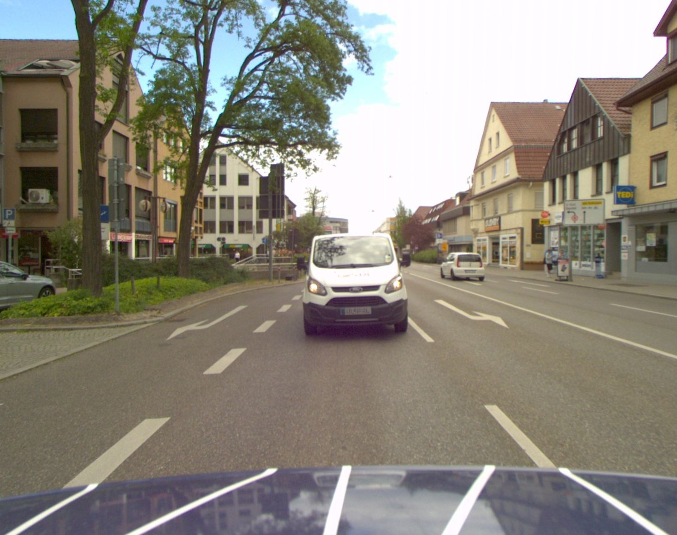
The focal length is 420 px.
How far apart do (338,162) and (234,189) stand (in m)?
42.9

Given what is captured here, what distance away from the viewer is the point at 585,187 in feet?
78.8

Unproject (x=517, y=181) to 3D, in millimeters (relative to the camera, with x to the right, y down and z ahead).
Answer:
(13888, -6698, 32310)

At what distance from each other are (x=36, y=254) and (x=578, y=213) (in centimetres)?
3153

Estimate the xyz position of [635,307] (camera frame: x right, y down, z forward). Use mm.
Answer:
(8323, 1122, 11697)

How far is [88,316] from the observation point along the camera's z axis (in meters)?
10.4

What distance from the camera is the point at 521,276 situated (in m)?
26.1

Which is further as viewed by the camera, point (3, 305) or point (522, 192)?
point (522, 192)

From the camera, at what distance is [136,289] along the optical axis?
13921 millimetres

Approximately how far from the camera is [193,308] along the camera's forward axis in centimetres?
1284

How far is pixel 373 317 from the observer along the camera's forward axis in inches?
286

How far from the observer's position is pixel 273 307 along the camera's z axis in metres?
13.3

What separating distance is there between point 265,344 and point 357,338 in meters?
1.75

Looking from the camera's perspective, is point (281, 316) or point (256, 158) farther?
point (256, 158)

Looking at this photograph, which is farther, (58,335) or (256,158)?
(256,158)

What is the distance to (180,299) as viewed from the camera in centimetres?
1385

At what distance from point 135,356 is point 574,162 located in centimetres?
2625

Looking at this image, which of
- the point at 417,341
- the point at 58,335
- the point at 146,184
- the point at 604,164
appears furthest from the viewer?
the point at 146,184

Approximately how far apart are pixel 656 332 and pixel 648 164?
14.9 m

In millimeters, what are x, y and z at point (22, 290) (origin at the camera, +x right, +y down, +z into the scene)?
(-9165, 643, 12486)

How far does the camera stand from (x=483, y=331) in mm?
8409

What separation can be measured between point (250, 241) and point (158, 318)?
160 ft

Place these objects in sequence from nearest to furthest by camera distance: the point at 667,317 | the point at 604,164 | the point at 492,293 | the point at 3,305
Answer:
the point at 667,317 < the point at 3,305 < the point at 492,293 < the point at 604,164
